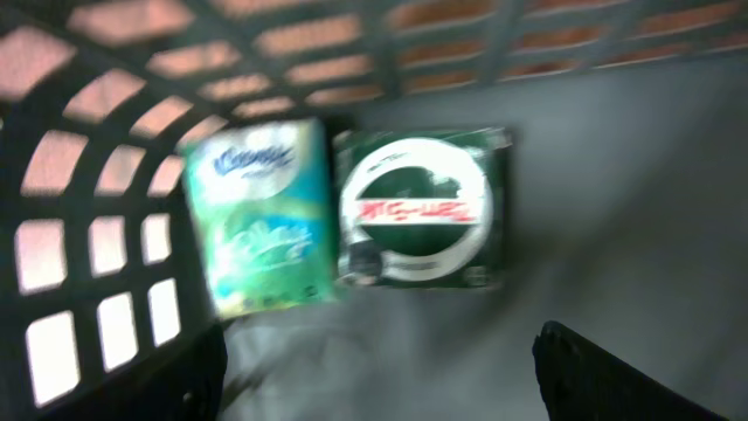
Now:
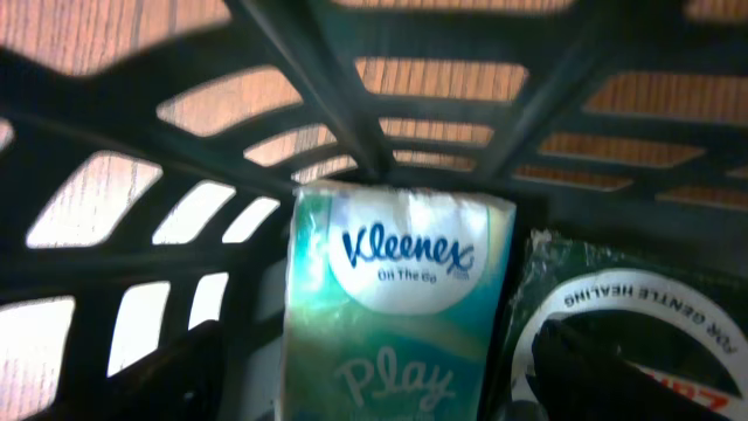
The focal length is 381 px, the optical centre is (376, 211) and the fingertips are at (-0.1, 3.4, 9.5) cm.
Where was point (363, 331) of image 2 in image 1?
[241, 213]
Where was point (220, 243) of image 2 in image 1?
[150, 189]
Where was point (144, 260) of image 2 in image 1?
[96, 203]
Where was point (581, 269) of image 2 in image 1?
[371, 148]
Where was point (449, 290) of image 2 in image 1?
[284, 176]
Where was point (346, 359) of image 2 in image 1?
[236, 234]
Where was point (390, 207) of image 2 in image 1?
[237, 137]
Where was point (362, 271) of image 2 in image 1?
[229, 178]
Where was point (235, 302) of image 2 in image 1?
[180, 237]
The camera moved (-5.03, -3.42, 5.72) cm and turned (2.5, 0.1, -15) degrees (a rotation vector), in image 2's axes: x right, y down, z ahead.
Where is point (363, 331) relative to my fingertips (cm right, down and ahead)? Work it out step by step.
Match in image 1: (241, 213)
Lens distortion: small
Without the rotation = (241, 213) rotated by (-2.5, -0.1, 15) degrees = (242, 194)
Shift in y = 194 - 331 = -137 px
Pixels from centre = 194 - 211 = -17 px
Depth = (focal length × move down - pixels from centre × move ahead) / shift = (381 × (-3.42) - (-17) × 5.72) / (-137) = (-1303.02 - (-97.24)) / (-137) = -1205.78 / (-137) = 8.8 cm
Right of the camera = (x - centre x) × depth / focal length = (363 - 376) × 8.8 / 381 = -0.3 cm
Down from the camera = (y - centre y) × depth / focal length = (331 - 211) × 8.8 / 381 = 2.8 cm
Offset = (right, down, depth) - fingertips = (-0.3, 2.8, 8.8) - (-0.1, 3.4, 9.5) = (-0.2, -0.6, -0.7) cm
Between the fingers? yes
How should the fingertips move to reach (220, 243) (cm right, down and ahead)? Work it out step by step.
Match in image 1: (150, 189)
Lens distortion: small
Without the rotation = (150, 189) rotated by (-2.5, -0.1, 15) degrees = (161, 148)
Shift in y = 148 - 243 = -95 px
Pixels from centre = 148 - 211 = -63 px
Depth = (focal length × move down - pixels from centre × move ahead) / shift = (381 × (-3.42) - (-63) × 5.72) / (-95) = (-1303.02 - (-360.36)) / (-95) = -942.66 / (-95) = 9.9 cm
Right of the camera = (x - centre x) × depth / focal length = (220 - 376) × 9.9 / 381 = -4.1 cm
Down from the camera = (y - centre y) × depth / focal length = (243 - 211) × 9.9 / 381 = 0.8 cm
Offset = (right, down, depth) - fingertips = (-4.1, 0.8, 9.9) - (-0.1, 3.4, 9.5) = (-4.0, -2.6, 0.4) cm
Between the fingers? no
